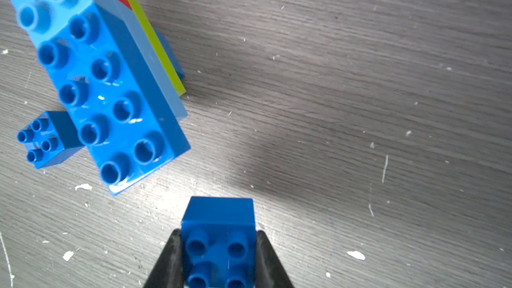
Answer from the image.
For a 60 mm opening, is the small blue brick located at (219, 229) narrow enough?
Yes

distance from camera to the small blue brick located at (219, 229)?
82 mm

